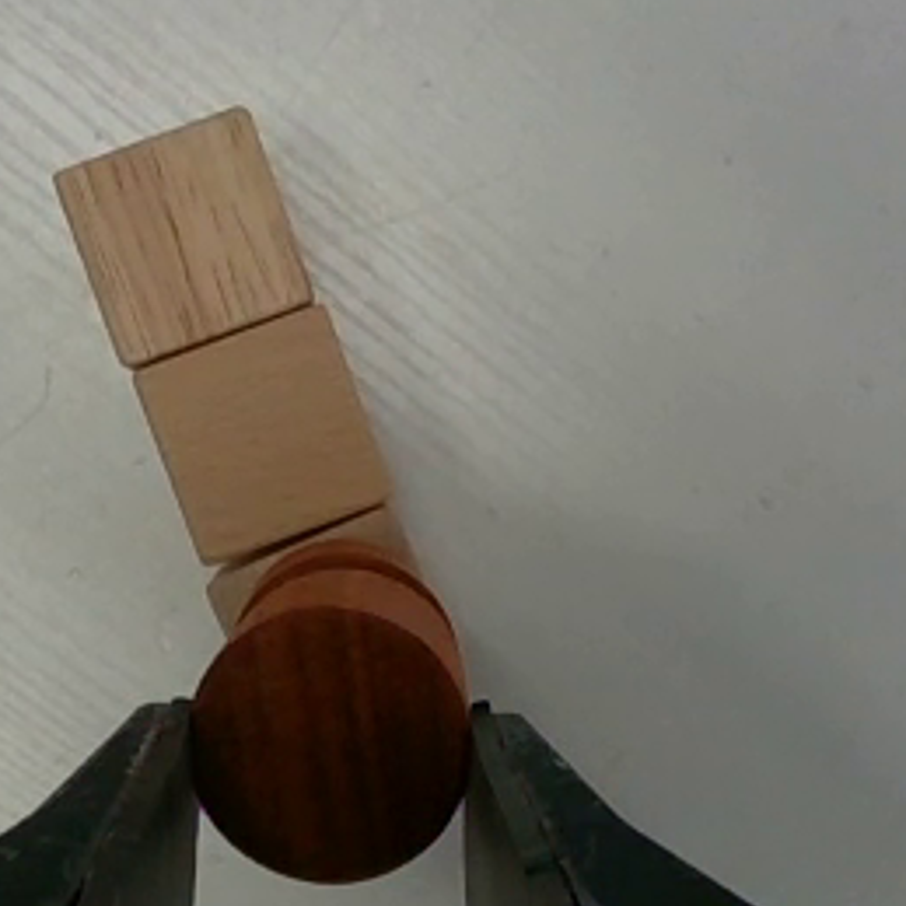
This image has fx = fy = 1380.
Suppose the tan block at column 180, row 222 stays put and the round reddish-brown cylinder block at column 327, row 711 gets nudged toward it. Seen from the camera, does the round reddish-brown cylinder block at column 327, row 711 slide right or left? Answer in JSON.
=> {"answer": "left"}
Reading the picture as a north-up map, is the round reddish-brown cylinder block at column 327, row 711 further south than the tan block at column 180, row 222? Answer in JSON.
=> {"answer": "yes"}
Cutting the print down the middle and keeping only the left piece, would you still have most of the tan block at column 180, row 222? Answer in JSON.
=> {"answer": "yes"}
